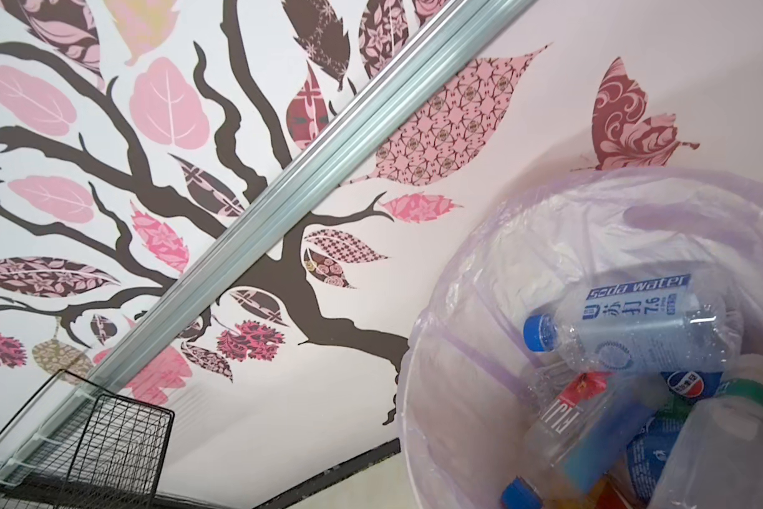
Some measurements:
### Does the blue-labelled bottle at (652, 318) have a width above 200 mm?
No.

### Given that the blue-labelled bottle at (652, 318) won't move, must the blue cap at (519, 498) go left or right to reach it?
Right.

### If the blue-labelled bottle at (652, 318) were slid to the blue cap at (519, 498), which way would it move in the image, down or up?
Down.

